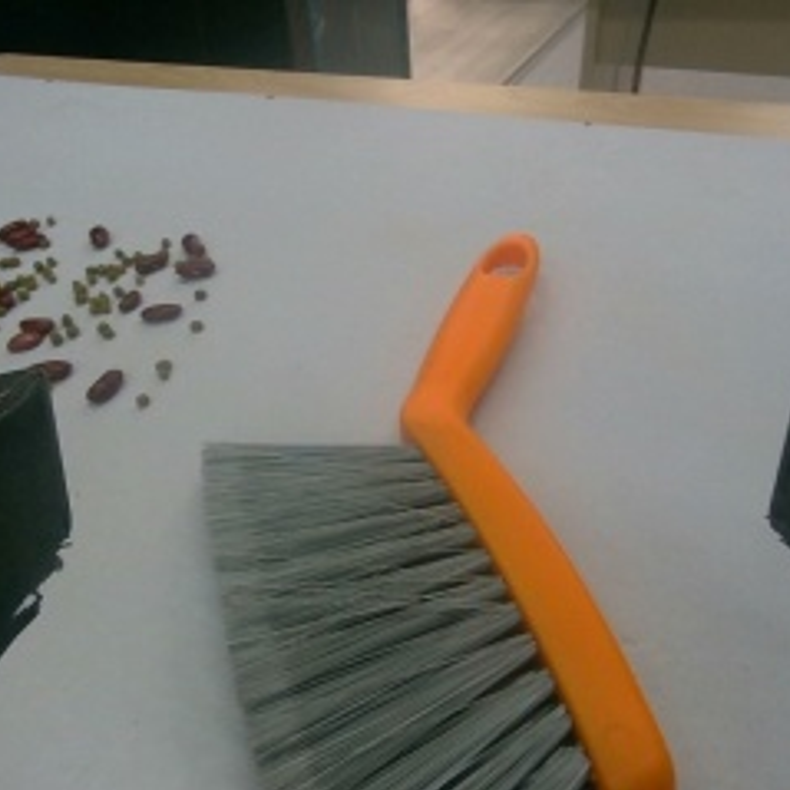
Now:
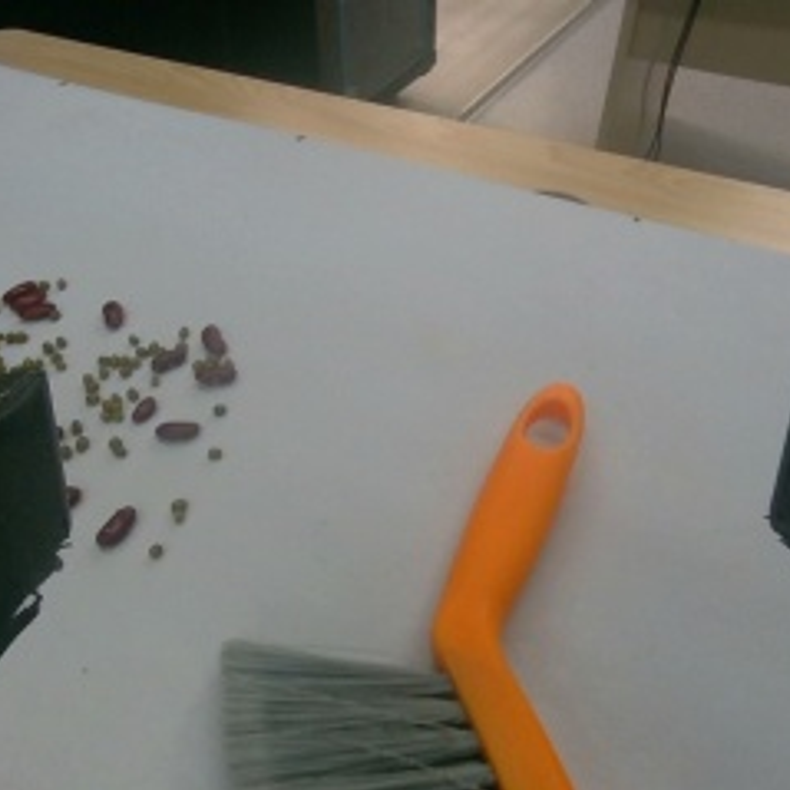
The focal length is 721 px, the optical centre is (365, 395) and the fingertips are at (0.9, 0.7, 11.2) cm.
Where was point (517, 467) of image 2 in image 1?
[478, 294]
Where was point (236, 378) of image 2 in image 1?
[215, 270]
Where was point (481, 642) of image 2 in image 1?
[448, 415]
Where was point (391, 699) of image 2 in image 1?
[364, 465]
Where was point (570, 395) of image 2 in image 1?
[525, 239]
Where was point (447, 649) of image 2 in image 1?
[415, 424]
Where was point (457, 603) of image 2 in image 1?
[424, 392]
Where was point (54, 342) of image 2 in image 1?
[45, 261]
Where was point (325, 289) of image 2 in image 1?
[297, 200]
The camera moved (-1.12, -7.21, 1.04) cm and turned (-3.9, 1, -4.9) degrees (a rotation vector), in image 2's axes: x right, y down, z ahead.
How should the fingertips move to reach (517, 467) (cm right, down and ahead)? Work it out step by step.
Same point in image 1: (478, 294)
Lens distortion: small
Corrected for the turn = (478, 294) rotated by (3.9, -1, 4.9) degrees = (477, 253)
Disparity in y = 253 - 467 = -214 px
Pixels from centre = 253 - 395 = -142 px
Depth = (focal length * move down - pixels from centre * move ahead) / disparity = (721 * (-7.21) - (-142) * 1.04) / (-214) = (-5198.41 - (-147.68)) / (-214) = -5050.73 / (-214) = 23.6 cm
Right of the camera = (x - centre x) * depth / focal length = (517 - 365) * 23.6 / 721 = 5.0 cm
Down from the camera = (y - centre y) * depth / focal length = (467 - 395) * 23.6 / 721 = 2.4 cm
From the fingertips = (right, down, depth) - fingertips = (5.0, 2.4, 23.6) - (0.9, 0.7, 11.2) = (4.1, 1.7, 12.4) cm
Is that point where the fingertips would close? no
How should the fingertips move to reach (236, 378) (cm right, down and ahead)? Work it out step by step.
Same point in image 1: (215, 270)
Lens distortion: small
Corrected for the turn = (215, 270) rotated by (3.9, -1, 4.9) degrees = (213, 205)
Disparity in y = 205 - 378 = -173 px
Pixels from centre = 205 - 395 = -190 px
Depth = (focal length * move down - pixels from centre * move ahead) / disparity = (721 * (-7.21) - (-190) * 1.04) / (-173) = (-5198.41 - (-197.6)) / (-173) = -5000.81 / (-173) = 28.9 cm
Right of the camera = (x - centre x) * depth / focal length = (236 - 365) * 28.9 / 721 = -5.2 cm
Down from the camera = (y - centre y) * depth / focal length = (378 - 395) * 28.9 / 721 = -0.7 cm
From the fingertips = (right, down, depth) - fingertips = (-5.2, -0.7, 28.9) - (0.9, 0.7, 11.2) = (-6.1, -1.4, 17.7) cm
Is that point where the fingertips would close? no
